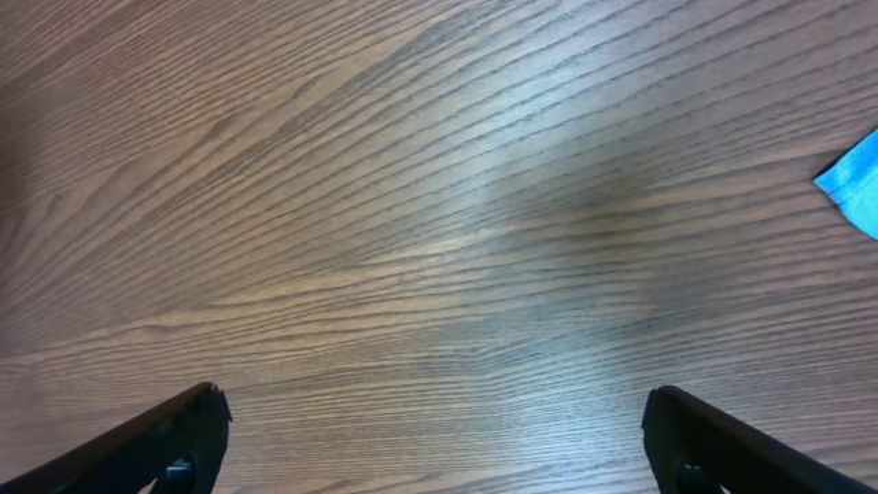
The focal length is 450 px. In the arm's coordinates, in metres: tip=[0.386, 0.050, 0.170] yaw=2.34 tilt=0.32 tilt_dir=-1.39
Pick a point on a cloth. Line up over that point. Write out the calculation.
Cloth: pixel (848, 180)
Where the gripper would land: (516, 230)
Error right in the picture: about 0.154 m
Error up in the picture: about 0.035 m
Picture right, in the arm's axes = (cos(yaw), sin(yaw)) = (cos(2.34), sin(2.34)) = (-0.696, 0.718)
Picture up, in the arm's axes = (-sin(yaw), cos(yaw)) = (-0.718, -0.696)
Move = error right * picture right + error up * picture up = 0.154 * (-0.696, 0.718) + 0.035 * (-0.718, -0.696) = (-0.132, 0.086) m
Target = tip + move = (0.386, 0.050) + (-0.132, 0.086) = (0.254, 0.136) m
Distance to move = sqrt((-0.132)^2 + 0.086^2) = 0.158 m
Lined up before the move (within 0.02 m)? 0.158 >= 0.02, so no
